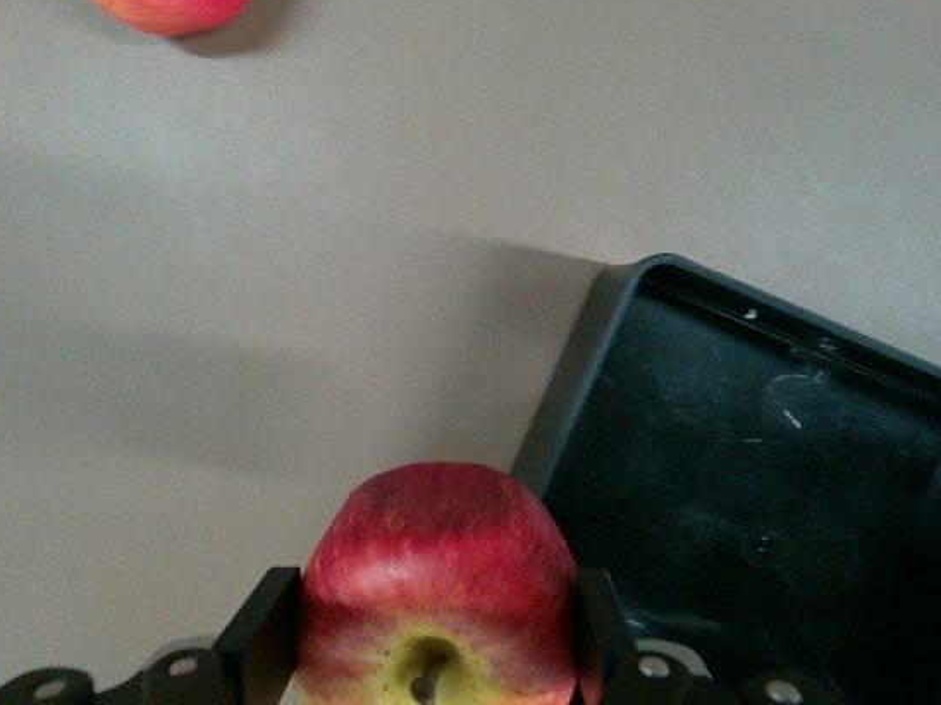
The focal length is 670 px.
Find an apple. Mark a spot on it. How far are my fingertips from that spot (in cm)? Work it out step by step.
Where the fingertips would meet: pixel (436, 620), depth ≈ 16.4 cm
Apple: pixel (436, 652), depth ≈ 14.4 cm
Forward = object depth - fingertip depth = 14.4 - 16.4 = -2.0 cm
Right of the fingertips ≈ 0.1 cm
Down from the fingertips ≈ -0.1 cm
Distance = √(forward² + right² + down²) = √((-2.0)² + 0.1² + (-0.1)²) = 2.0 cm
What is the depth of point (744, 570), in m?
0.38
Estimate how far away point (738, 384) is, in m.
0.36
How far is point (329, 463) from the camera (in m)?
0.37
